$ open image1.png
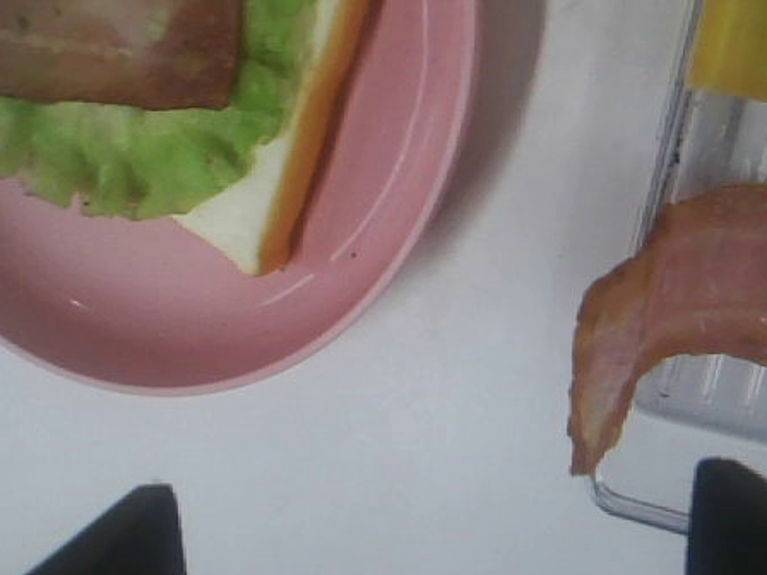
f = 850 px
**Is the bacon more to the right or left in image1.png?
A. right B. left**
B. left

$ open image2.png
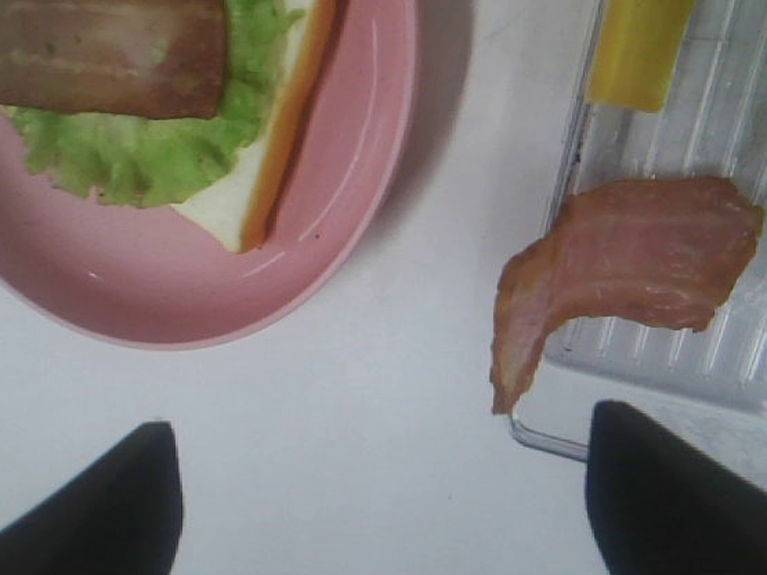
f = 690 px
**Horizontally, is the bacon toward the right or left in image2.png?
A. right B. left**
B. left

